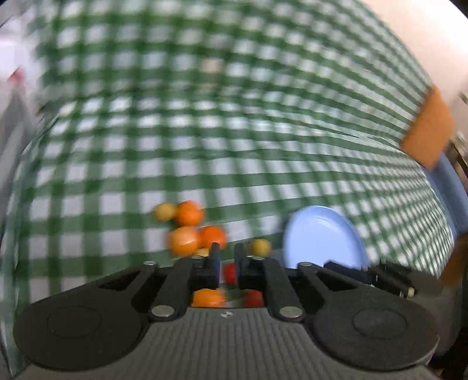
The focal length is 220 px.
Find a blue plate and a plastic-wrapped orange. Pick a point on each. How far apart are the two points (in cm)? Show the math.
Blue plate: pixel (319, 235), depth ≈ 36.9 cm
Plastic-wrapped orange: pixel (189, 212), depth ≈ 29.5 cm
Gap across the image ≈ 22.4 cm
Depth gap = 36.9 - 29.5 = 7.4 cm
Total distance = √(gap across the image² + depth gap²) = √(22.4² + 7.4²) = 23.6 cm
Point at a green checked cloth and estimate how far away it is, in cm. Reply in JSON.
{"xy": [257, 111], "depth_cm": 51.1}
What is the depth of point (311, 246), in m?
0.350
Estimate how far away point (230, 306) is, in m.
0.258
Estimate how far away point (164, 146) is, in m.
0.363
